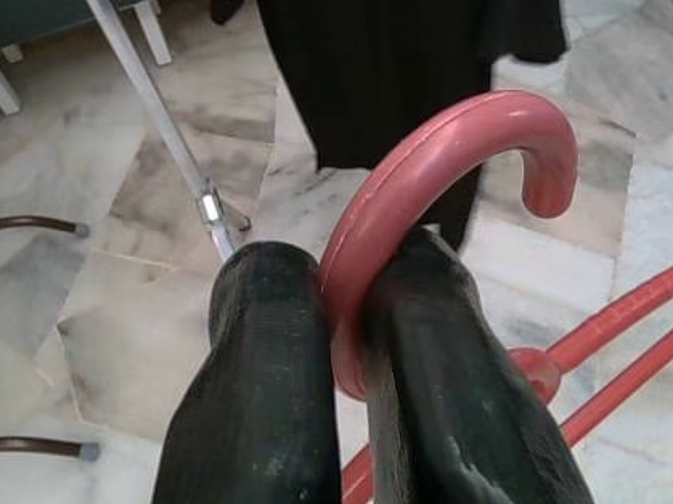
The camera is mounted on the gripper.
point (28, 344) camera depth:
104.9 cm.
point-to-point distance point (28, 344)–point (318, 402):
111.9 cm.
range point (518, 262) to point (375, 294):
98.3 cm.
depth reading for point (318, 402):
6.4 cm.
true distance point (164, 260) to point (73, 360):
22.6 cm.
